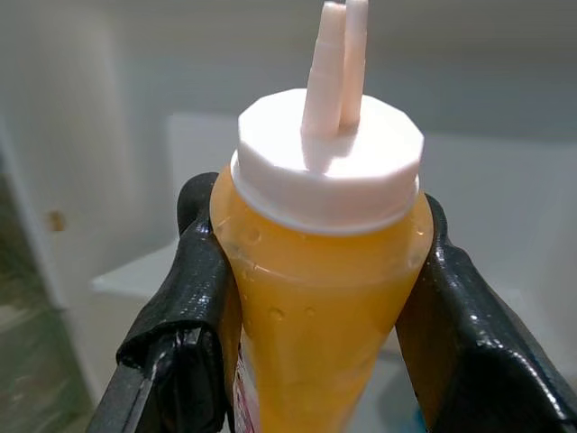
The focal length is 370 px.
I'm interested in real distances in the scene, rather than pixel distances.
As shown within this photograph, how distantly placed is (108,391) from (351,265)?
0.046m

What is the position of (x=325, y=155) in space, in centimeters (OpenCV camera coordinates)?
(0.6, -0.9, 5.9)

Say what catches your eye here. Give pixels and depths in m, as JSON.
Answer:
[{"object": "orange squeeze bottle", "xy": [317, 298], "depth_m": 0.063}]

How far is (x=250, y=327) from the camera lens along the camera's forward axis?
7.5 centimetres

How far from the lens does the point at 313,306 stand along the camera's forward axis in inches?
2.51

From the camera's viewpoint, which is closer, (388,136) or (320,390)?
(388,136)

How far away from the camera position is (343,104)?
6.2 centimetres

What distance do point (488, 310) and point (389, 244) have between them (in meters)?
0.019

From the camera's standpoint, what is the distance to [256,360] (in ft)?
0.271

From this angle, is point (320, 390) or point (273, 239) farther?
point (320, 390)

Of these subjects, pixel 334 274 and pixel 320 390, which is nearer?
pixel 334 274

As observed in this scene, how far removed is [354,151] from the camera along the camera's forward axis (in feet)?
0.197

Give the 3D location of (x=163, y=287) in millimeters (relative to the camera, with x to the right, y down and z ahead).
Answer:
(-21, 13, 62)

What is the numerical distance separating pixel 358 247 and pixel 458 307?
0.065ft

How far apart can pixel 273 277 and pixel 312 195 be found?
0.016 metres

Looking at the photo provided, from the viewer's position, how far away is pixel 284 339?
72 mm

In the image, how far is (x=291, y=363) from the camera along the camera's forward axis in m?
0.077

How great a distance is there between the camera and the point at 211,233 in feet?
0.231
